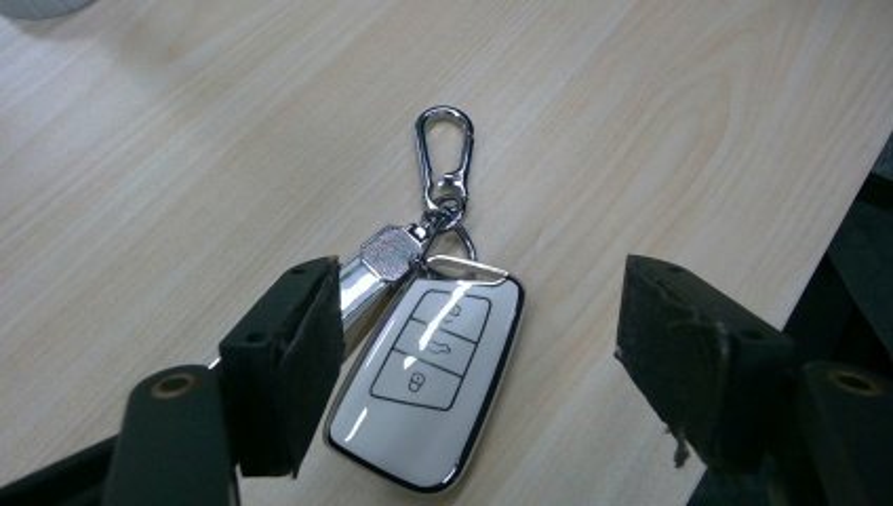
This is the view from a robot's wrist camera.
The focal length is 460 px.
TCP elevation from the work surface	4cm
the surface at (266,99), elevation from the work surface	0cm
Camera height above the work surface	15cm
